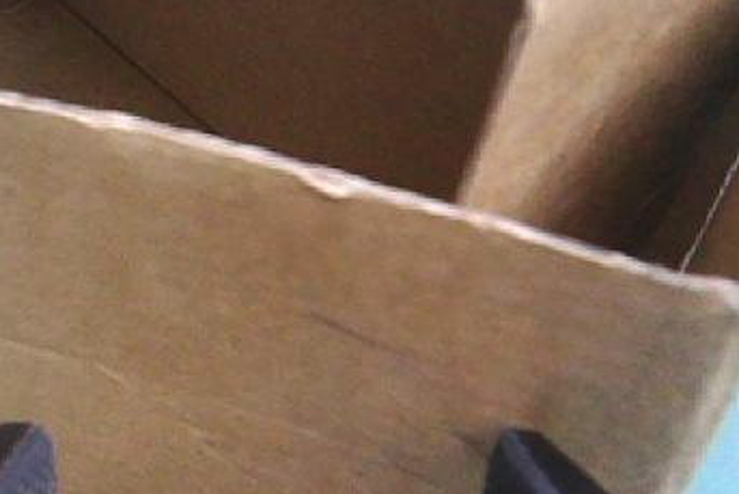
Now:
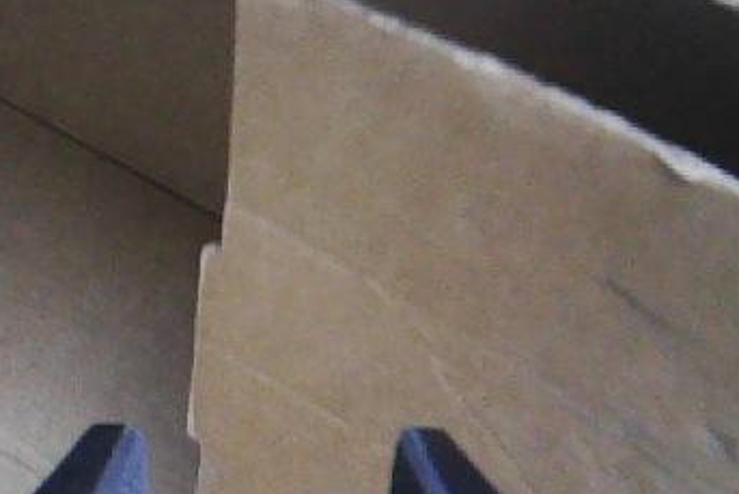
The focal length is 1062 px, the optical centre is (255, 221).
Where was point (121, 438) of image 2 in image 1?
on the gripper
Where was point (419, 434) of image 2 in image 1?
on the gripper
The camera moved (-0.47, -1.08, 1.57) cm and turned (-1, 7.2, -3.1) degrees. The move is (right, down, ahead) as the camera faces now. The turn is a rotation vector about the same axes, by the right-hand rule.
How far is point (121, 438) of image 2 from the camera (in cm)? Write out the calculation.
Same point in image 1: it moves with the camera, so can't triangulate
Depth: about 11.3 cm
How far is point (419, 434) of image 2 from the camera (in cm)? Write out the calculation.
Same point in image 1: it moves with the camera, so can't triangulate
Depth: about 11.6 cm
